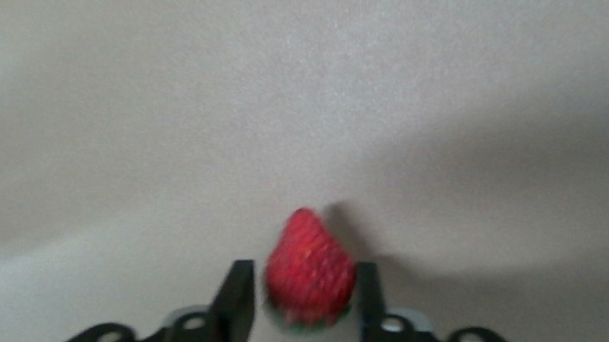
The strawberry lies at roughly 14cm from the camera.
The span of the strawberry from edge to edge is 3cm.
